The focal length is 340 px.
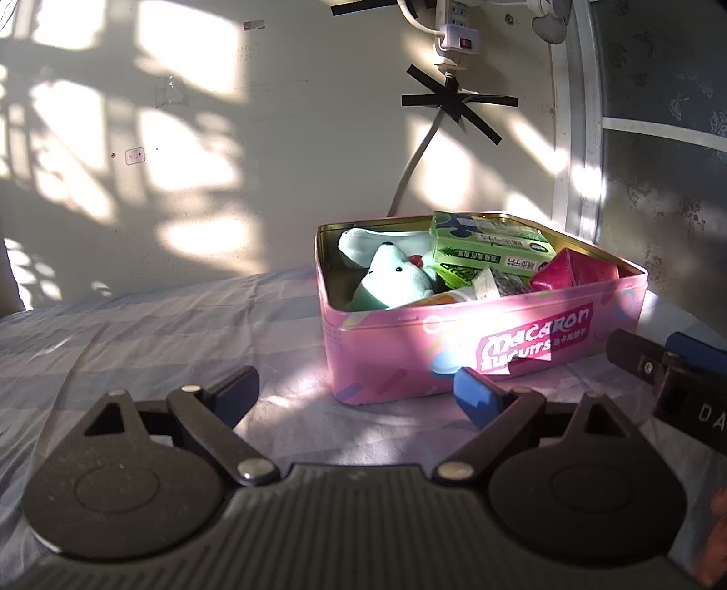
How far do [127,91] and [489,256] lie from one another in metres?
0.530

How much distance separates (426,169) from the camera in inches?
20.23

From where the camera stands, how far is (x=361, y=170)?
49.1 cm

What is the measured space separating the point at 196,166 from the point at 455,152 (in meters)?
0.408

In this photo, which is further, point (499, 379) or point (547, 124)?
point (547, 124)

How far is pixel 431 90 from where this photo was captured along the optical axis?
462mm

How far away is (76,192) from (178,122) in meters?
0.207

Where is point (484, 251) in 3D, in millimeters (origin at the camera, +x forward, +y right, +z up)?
(289, 115, 37)

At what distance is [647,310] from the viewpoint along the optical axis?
29.6 centimetres

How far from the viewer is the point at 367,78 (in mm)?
435

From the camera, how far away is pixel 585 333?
0.230m

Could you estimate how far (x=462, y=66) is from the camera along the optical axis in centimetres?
42.6

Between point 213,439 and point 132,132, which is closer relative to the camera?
point 213,439

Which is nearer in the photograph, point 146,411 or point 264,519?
point 264,519

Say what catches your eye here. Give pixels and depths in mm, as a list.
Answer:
- dark red pouch [573, 270]: 235 mm
- pink macaron biscuit tin [455, 350]: 213 mm
- striped lilac sheet [136, 327]: 347 mm
- pale green plush animal [391, 282]: 293 mm

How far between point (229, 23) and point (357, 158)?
296 mm

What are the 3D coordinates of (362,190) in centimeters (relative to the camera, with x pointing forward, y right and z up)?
(50.4, 1.0, 15.6)

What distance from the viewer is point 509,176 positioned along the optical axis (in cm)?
55.2
